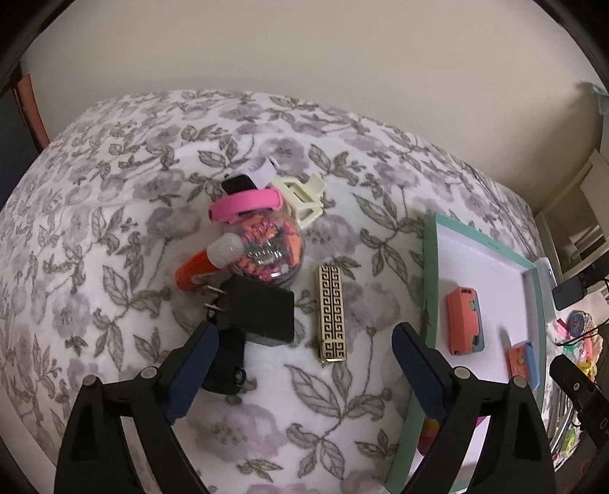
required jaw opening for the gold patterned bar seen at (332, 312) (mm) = 21
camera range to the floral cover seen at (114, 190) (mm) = 223
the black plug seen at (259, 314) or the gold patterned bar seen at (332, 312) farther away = gold patterned bar
